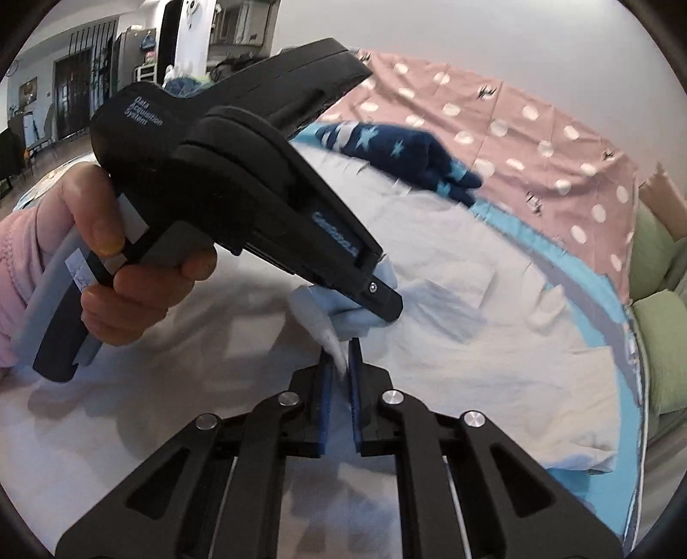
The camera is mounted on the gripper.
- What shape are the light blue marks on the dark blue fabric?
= Stars
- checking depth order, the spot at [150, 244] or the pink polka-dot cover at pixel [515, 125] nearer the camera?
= spot at [150, 244]
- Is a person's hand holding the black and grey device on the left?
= Yes, it is.
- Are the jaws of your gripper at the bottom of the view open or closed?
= They are nearly closed, with only a narrow gap between the tips.
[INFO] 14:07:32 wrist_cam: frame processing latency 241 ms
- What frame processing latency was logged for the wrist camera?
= 241 ms
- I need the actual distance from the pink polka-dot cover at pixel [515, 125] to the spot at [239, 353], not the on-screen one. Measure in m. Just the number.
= 1.134
